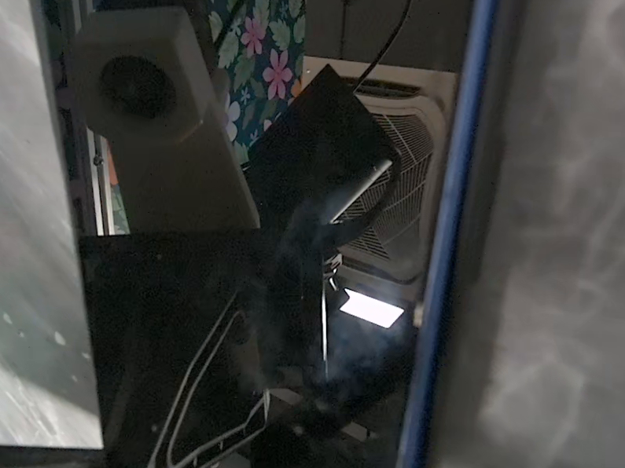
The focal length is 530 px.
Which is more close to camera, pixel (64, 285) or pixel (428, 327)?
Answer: pixel (428, 327)
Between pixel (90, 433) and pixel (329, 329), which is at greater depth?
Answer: pixel (90, 433)
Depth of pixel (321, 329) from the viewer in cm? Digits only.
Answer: 8.5
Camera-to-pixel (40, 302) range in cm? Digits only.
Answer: 14.6
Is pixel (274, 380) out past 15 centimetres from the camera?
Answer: no
